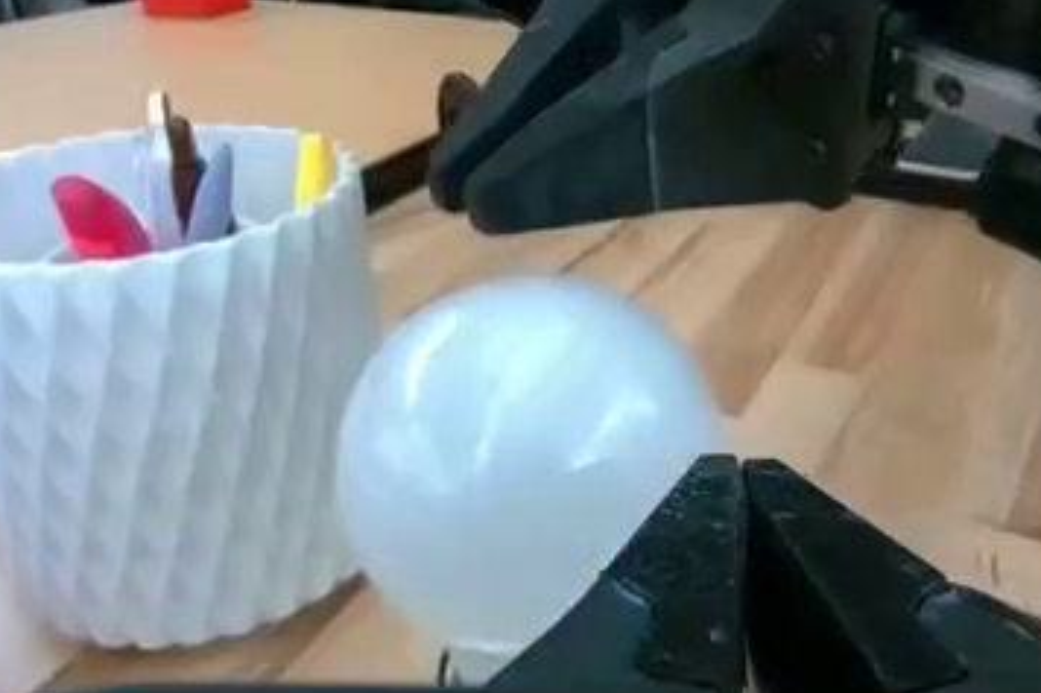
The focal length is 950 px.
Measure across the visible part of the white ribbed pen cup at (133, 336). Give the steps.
Actual size: about 15.3 cm
Endpoints: (109, 136), (172, 641)
Apparent size = sqrt((172 - 109)^2 + (641 - 136)^2) = 509 px
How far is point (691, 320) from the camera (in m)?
0.454
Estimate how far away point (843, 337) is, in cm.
43.7
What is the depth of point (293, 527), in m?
0.262
